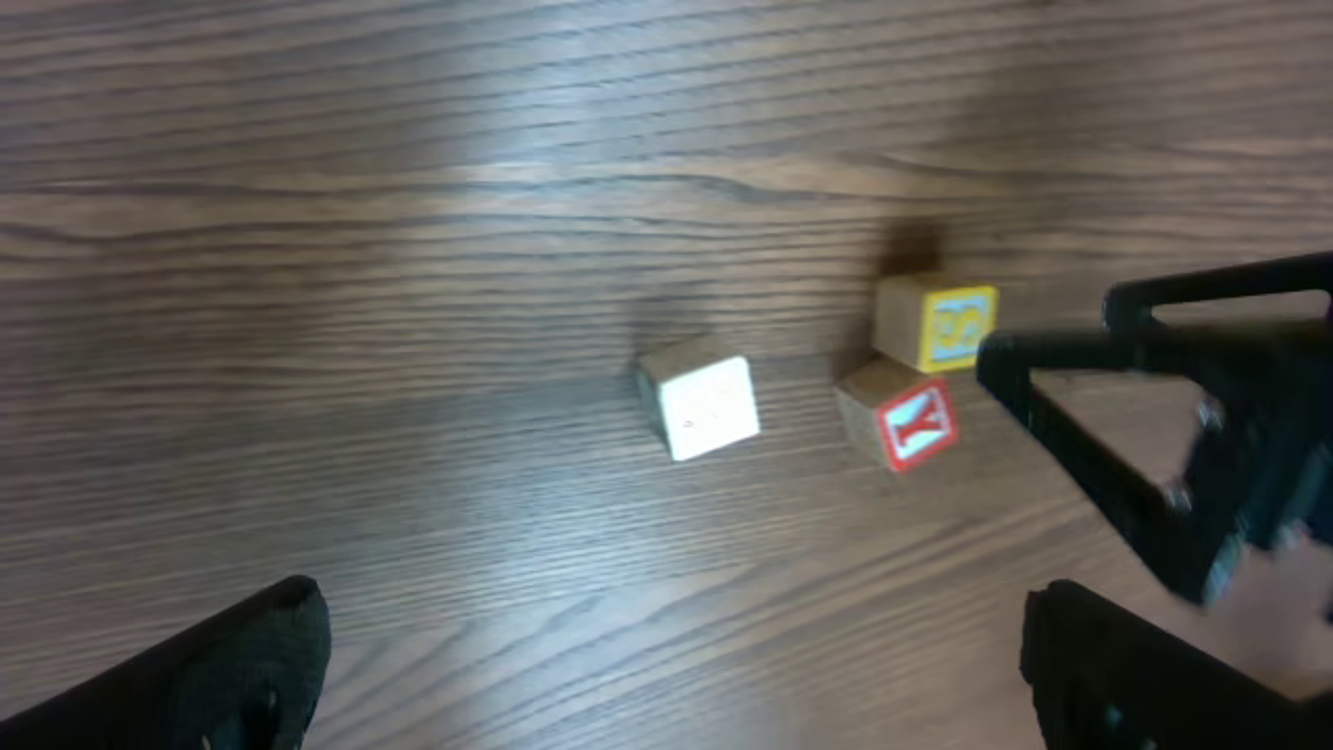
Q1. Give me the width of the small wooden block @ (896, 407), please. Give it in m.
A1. 0.043 meters.

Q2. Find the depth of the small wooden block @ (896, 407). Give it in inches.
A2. 9.6 inches.

